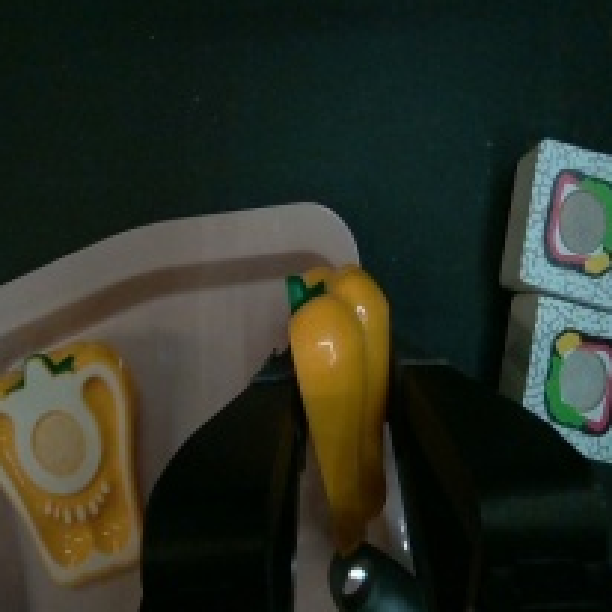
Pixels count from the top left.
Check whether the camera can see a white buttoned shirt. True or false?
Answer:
false
Where in the image do you see a pink tray, and how far from the camera (in inches)?
Answer:
(179, 268), 6.5 inches
What's the camera depth reading for pixel (224, 343)? Reply in plain English.
Answer:
6.9 inches.
Can you tell how far pixel (256, 265) is from the camera? Reply in plain English.
Answer:
6.6 inches.
